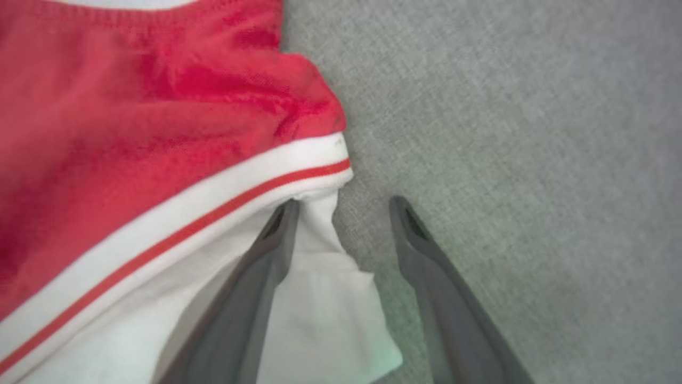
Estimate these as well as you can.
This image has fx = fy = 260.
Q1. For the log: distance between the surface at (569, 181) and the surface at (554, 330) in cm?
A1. 6.2cm

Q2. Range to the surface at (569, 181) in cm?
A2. 9.3cm

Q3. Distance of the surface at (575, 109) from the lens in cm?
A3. 8.9cm

